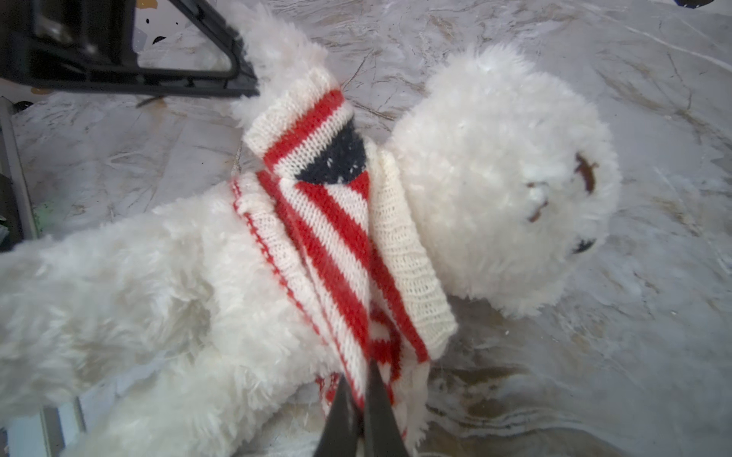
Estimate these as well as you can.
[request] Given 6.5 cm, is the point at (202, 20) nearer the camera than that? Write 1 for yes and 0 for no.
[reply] 0
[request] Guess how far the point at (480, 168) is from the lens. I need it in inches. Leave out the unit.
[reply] 3.9
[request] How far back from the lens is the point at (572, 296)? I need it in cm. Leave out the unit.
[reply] 17.1
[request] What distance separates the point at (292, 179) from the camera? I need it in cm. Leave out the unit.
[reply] 10.2
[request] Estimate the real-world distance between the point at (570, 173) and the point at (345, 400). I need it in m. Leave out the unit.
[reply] 0.106
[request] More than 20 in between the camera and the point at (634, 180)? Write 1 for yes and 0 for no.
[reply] 0
